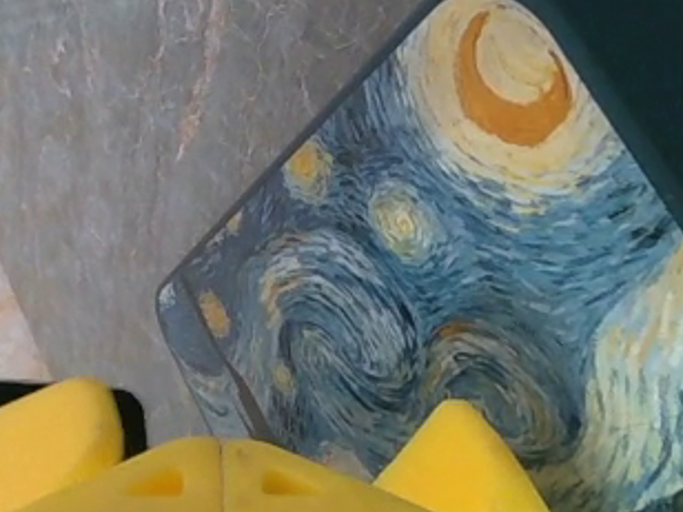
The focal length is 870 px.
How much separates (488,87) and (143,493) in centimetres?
7.6

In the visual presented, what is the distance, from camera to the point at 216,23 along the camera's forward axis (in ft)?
1.026

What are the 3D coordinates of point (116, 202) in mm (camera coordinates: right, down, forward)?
(-118, -28, 446)

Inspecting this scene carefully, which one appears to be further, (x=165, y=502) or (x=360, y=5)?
(x=360, y=5)

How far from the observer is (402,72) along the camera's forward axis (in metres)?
0.138

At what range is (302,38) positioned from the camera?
27.8 cm

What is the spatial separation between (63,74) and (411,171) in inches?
13.61

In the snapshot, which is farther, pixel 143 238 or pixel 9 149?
pixel 9 149

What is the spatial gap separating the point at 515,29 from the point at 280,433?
0.428 ft

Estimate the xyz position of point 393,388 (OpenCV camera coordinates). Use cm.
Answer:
(1.0, 2.5, 17.4)

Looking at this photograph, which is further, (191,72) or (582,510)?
(191,72)

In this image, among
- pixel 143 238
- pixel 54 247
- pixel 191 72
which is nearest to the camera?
pixel 191 72

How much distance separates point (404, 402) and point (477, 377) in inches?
0.92

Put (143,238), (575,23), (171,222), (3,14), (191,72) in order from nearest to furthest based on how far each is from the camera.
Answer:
(575,23) → (191,72) → (171,222) → (143,238) → (3,14)

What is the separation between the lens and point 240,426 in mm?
237

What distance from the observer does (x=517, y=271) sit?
13.7 cm

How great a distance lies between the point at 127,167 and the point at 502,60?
12.67 inches

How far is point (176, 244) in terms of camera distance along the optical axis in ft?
1.334

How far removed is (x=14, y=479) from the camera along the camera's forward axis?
9.4 cm

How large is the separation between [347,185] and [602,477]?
0.063 m

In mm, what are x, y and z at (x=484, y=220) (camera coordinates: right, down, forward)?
(22, -6, 138)

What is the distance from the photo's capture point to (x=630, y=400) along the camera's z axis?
130 millimetres

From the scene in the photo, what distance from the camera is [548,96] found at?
0.391 feet
